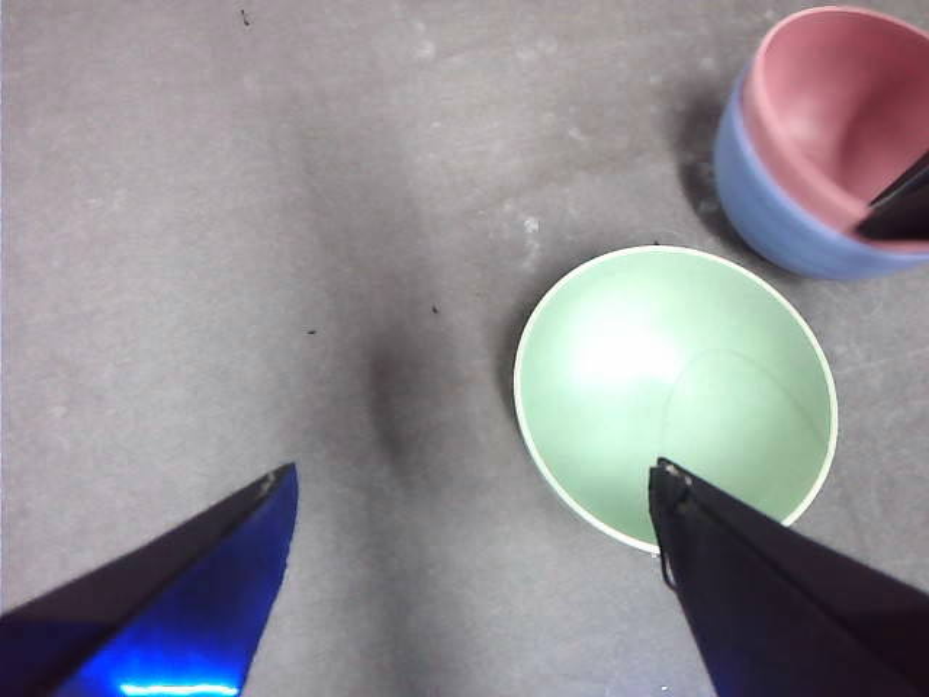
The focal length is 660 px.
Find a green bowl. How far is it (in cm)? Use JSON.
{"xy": [675, 394], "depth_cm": 37.0}
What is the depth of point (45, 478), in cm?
36.2
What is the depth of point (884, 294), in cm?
41.1
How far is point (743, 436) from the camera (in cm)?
34.3
